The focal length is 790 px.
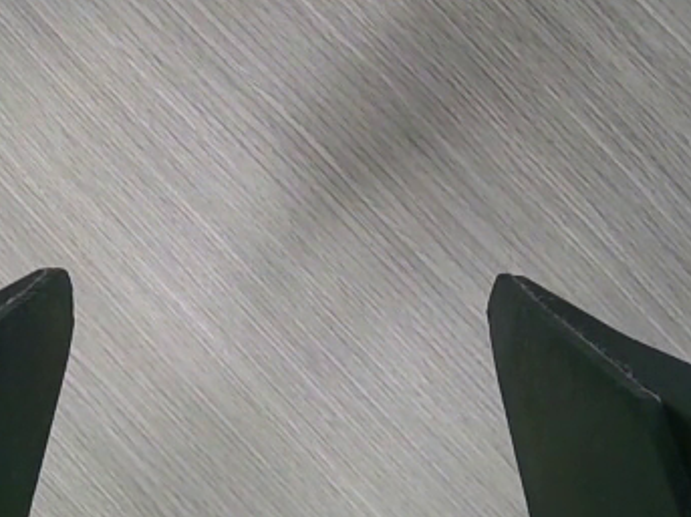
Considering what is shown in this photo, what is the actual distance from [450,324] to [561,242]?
5.2 cm

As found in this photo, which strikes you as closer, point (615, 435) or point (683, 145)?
point (615, 435)

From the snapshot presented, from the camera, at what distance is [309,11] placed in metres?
0.288

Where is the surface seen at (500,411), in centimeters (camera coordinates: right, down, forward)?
(5.9, 5.8, 31.3)

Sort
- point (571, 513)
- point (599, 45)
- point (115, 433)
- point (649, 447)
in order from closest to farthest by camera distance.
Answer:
point (649, 447) < point (571, 513) < point (599, 45) < point (115, 433)

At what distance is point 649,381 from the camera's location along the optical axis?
0.315 ft

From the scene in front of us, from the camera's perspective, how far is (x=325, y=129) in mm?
297

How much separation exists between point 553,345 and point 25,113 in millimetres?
255

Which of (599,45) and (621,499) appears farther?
(599,45)

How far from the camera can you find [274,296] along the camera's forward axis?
31.1 centimetres

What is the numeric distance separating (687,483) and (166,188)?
0.830ft

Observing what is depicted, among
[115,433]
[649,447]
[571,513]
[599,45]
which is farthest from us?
[115,433]

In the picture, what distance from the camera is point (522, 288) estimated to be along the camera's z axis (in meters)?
0.138

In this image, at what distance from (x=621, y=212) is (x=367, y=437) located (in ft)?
0.425

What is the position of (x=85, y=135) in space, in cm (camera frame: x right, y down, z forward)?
(-10.3, -4.9, 30.4)

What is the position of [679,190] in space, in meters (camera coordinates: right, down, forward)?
(0.120, -0.025, 0.291)

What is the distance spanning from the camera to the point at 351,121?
29.5 centimetres

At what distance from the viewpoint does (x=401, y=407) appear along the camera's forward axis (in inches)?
12.44

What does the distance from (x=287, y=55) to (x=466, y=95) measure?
0.224ft

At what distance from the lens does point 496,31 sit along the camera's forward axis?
28.5 centimetres

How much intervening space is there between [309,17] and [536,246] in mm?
120

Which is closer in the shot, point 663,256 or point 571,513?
point 571,513

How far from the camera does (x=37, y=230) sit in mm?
314
